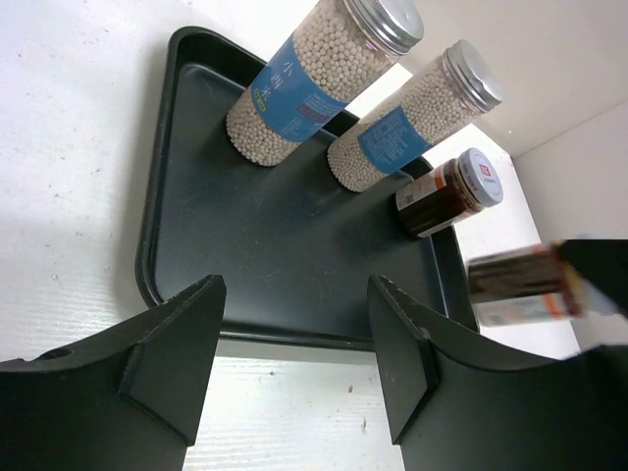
(1) From where this photo was taken, how far away is the surface at (379, 431)?
[1] 28.6 cm [2] 52.9 cm [3] 15.4 cm
Solution: 1
(2) Which is the more faraway one, the surface at (470, 188) or the surface at (500, 143)?
[1] the surface at (500, 143) [2] the surface at (470, 188)
Solution: 1
(3) Need the camera-distance difference: the surface at (439, 233) minus the surface at (204, 358).
[1] 61.0 cm [2] 32.2 cm [3] 8.9 cm [4] 16.9 cm
Solution: 2
